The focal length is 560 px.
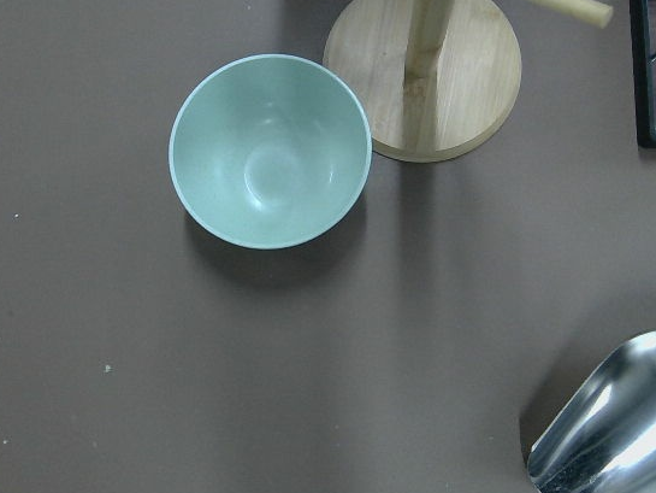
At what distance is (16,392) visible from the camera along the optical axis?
406 millimetres

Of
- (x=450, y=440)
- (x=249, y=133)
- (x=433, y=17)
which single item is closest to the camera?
(x=433, y=17)

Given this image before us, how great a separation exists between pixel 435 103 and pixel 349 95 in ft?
0.257

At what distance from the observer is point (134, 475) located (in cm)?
39.3

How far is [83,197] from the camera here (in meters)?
0.426

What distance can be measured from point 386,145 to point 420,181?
0.037 metres

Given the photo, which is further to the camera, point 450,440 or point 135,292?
point 135,292

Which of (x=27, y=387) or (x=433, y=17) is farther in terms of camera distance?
(x=27, y=387)

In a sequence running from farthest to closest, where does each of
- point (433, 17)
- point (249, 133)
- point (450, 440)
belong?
point (249, 133)
point (450, 440)
point (433, 17)

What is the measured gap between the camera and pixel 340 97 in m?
0.375

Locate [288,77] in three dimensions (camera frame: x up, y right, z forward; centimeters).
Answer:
(11.8, -2.8, 38.6)

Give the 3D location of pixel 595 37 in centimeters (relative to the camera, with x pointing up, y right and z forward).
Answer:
(16.1, 20.6, 42.3)

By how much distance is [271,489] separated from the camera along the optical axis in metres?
0.386

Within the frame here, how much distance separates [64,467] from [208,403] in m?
0.111

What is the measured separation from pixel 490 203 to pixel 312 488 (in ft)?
0.778

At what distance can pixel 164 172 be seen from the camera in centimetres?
42.5

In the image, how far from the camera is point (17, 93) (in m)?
0.442

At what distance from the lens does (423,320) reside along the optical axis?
39.8cm

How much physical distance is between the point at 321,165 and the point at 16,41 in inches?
10.85

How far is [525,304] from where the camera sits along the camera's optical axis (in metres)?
0.396

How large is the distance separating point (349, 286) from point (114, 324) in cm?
17.4

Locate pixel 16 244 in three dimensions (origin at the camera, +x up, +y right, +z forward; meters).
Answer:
(0.002, -0.236, 0.423)
